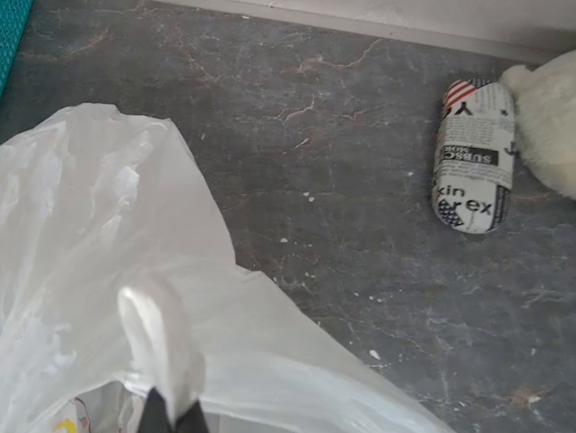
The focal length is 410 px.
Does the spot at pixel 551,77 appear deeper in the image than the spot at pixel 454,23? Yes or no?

No

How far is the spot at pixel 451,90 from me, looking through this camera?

Looks like 0.490 m.

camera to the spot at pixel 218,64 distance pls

Close to 0.486 m.

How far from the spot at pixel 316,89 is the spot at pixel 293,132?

Around 0.061 m.

